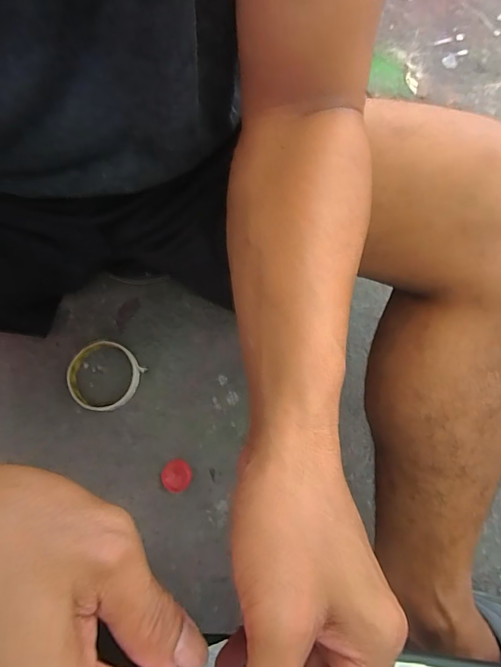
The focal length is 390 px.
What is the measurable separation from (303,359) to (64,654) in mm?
136

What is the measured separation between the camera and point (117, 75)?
0.779ft

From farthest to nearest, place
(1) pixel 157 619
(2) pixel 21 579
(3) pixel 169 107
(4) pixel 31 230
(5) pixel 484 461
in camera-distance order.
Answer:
(4) pixel 31 230
(5) pixel 484 461
(3) pixel 169 107
(1) pixel 157 619
(2) pixel 21 579

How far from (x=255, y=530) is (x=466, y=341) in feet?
0.715

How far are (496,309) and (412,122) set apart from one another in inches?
5.75

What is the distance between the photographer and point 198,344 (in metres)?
0.503

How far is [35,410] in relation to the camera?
1.541 ft

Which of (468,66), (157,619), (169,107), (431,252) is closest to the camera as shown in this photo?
(157,619)

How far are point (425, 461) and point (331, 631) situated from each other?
18.9 cm

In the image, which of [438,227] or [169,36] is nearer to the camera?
[169,36]

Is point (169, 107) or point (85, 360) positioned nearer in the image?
point (169, 107)

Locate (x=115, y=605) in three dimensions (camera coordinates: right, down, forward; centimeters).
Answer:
(-4.9, 9.8, 14.0)

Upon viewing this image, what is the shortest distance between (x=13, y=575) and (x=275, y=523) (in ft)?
0.292

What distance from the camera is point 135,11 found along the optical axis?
0.204m

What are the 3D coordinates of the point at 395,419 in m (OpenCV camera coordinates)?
(0.116, 0.068, 0.311)

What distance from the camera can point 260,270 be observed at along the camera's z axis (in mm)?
218

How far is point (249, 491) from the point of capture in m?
0.166

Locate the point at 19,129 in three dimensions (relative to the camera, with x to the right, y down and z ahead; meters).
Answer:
(-0.150, -0.133, 0.253)

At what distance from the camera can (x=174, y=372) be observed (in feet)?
1.612

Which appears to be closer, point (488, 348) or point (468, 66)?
point (488, 348)

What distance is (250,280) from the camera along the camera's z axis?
22.4 cm

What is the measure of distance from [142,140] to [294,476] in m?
0.254

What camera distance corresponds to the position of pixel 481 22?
2.091 ft
